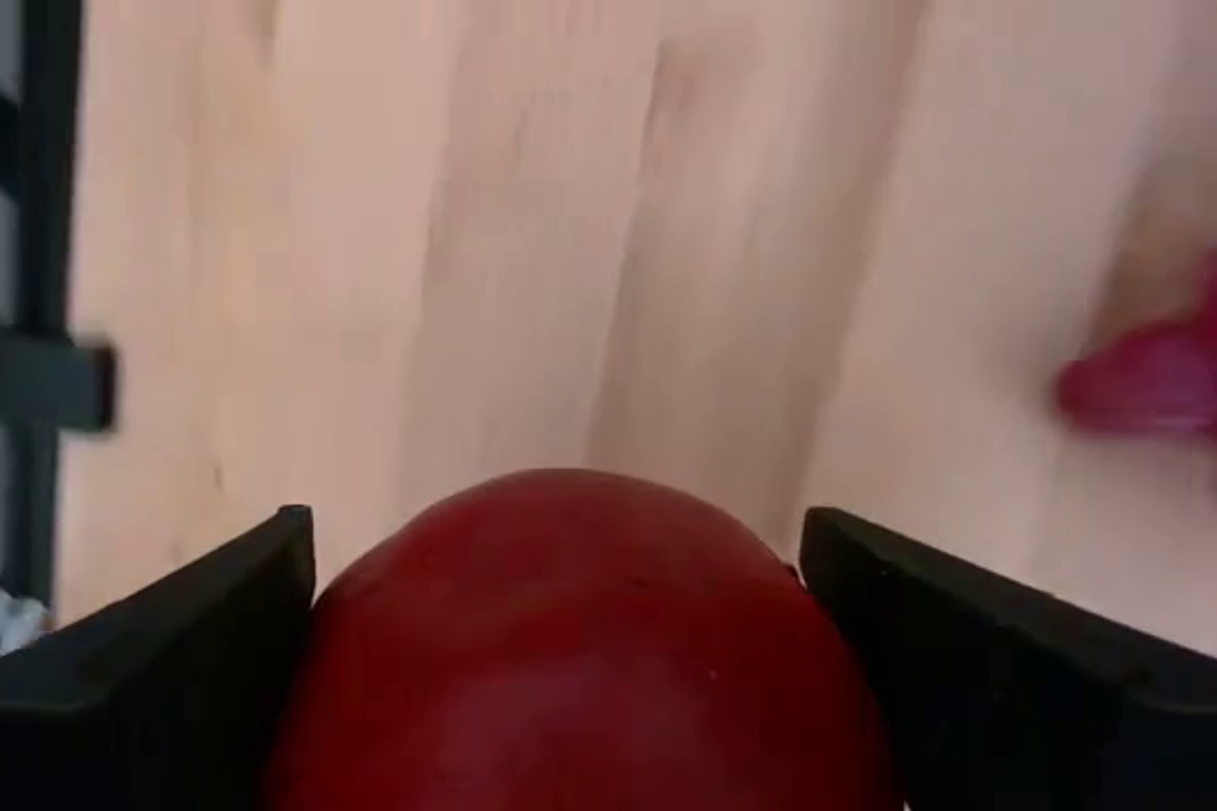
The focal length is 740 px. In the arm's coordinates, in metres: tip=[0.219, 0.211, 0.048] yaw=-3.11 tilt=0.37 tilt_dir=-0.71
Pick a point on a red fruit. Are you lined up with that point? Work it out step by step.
Red fruit: at (580, 656)
Going straight down, the gripper lands at: (572, 533)
Gap right in the picture ≈ 0.008 m
Gap up in the picture ≈ 0.000 m
Picture right, in the arm's axes = (cos(yaw), sin(yaw)) = (cos(-3.11), sin(-3.11)) = (-1.000, -0.032)
Picture up, in the arm's axes = (-sin(yaw), cos(yaw)) = (0.032, -1.000)
Move = gap right × picture right + gap up × picture up = 0.008 × (-1.000, -0.032) + 0.000 × (0.032, -1.000) = (-0.008, 0.000) m
Target = tip + move = (0.219, 0.211) + (-0.008, 0.000) = (0.211, 0.211) m
Length of the move = √((-0.008)² + 0.000²) = 0.008 m
Lined up (within 0.02 m)? 0.008 < 0.02, so yes
